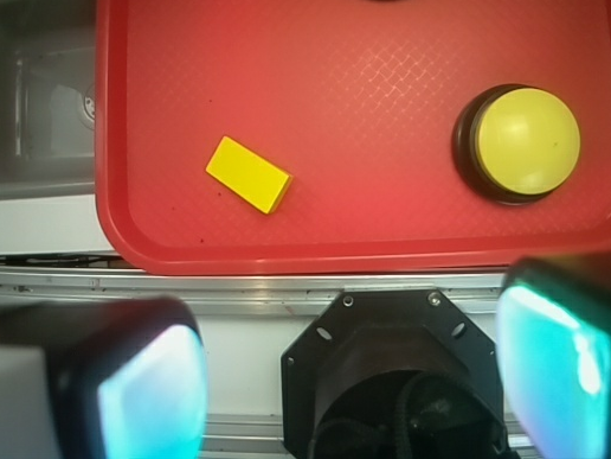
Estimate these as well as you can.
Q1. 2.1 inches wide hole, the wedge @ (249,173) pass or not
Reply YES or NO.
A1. YES

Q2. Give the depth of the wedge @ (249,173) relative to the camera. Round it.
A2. 13 inches

